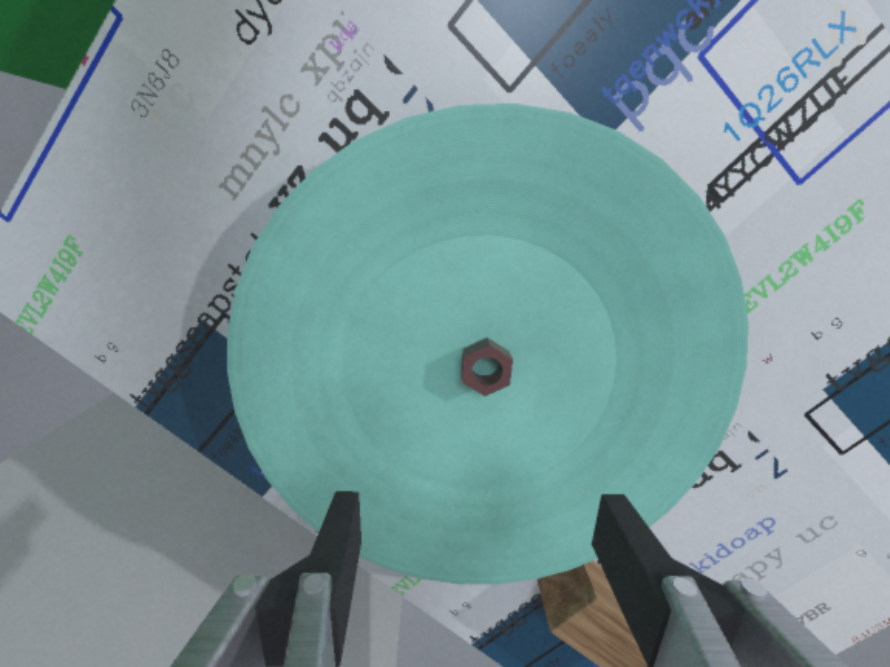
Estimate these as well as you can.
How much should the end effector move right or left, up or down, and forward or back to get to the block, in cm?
right by 8.6, then down by 15.4, then forward by 7.9
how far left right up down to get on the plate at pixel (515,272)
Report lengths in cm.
right by 3.1, then up by 4.7
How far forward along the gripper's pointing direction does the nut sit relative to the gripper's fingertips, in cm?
11.5
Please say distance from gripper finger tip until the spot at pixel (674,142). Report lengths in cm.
19.8
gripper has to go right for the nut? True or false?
true
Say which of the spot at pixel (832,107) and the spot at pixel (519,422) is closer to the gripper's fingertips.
spot at pixel (519,422)
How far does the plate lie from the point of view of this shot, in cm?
22.8
